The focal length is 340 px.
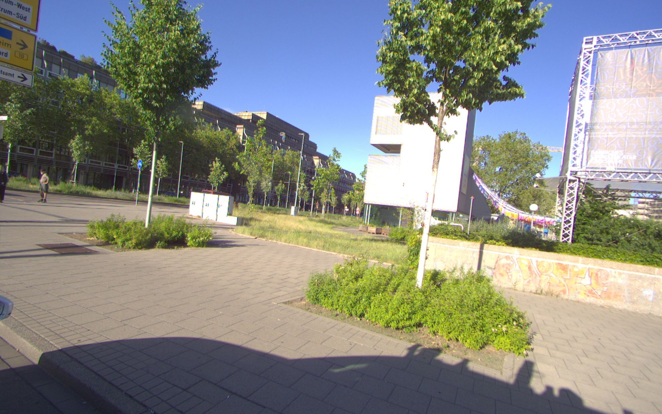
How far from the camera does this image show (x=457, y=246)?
8.60 m

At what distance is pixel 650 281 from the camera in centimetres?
676

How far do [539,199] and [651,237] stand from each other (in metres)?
62.8

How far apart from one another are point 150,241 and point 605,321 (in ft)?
30.4

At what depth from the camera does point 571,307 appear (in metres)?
6.73

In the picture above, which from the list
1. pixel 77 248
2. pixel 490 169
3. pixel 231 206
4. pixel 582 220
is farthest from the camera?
pixel 490 169

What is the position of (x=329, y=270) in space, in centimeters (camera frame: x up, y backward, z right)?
(-117, -757, -7)

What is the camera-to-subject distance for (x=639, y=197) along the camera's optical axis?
51.4 feet

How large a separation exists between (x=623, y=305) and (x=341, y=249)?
6857 millimetres

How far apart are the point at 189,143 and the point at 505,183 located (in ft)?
210

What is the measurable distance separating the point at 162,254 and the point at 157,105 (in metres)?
3.78

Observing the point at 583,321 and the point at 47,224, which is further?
the point at 47,224

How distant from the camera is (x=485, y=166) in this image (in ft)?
245

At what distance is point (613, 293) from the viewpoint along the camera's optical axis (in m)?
7.07

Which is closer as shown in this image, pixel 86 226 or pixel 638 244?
pixel 86 226

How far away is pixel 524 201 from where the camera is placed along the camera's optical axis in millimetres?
64437

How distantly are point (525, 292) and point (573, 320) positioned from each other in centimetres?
212

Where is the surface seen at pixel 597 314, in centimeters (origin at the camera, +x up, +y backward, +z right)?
(-175, -635, 494)

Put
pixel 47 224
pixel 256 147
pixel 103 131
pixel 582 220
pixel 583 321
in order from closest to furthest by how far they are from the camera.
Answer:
pixel 583 321
pixel 47 224
pixel 582 220
pixel 256 147
pixel 103 131

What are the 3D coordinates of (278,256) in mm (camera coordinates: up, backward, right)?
(-985, -8562, -1364)

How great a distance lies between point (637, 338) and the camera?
5.09m

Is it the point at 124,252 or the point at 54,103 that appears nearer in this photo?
the point at 124,252

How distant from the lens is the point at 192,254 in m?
7.57
